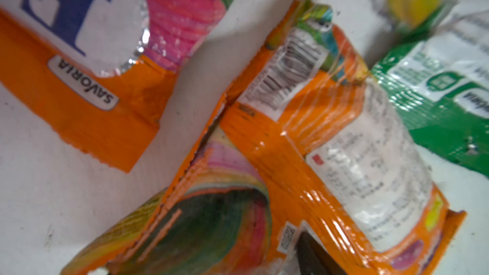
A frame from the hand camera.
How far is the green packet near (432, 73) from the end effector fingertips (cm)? About 12 cm
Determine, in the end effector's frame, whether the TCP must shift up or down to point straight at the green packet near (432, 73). Up
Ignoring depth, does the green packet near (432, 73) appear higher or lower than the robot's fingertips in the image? Higher
